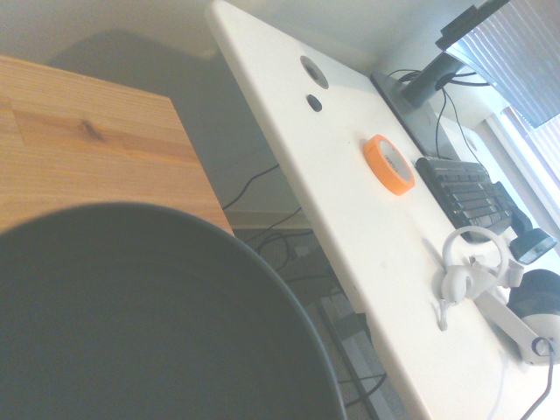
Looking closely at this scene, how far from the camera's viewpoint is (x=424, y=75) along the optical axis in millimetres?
1211

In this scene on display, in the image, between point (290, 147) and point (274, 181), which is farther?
point (274, 181)

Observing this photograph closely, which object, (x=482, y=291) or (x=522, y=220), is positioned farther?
(x=522, y=220)

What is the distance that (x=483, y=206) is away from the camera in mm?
1149

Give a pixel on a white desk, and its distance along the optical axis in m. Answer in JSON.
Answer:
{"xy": [350, 174], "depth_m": 0.751}

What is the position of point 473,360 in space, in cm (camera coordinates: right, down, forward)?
(25.7, 18.9, 69.8)

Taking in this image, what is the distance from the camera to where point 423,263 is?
2.498 feet

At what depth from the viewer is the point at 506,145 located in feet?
6.285

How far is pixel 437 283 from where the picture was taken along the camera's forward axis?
76.0 centimetres

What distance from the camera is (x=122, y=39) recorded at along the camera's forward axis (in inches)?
33.43

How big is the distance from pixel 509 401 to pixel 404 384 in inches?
10.19

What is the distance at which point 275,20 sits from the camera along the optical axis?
37.86 inches

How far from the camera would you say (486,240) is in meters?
1.085

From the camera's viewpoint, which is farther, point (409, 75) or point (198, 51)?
point (409, 75)

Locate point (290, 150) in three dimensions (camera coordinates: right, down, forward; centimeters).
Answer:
(1.5, -8.0, 64.4)

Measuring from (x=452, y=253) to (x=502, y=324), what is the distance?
13.9 cm

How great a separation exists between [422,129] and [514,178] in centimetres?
86.0

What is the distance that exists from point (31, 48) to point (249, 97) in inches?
13.85
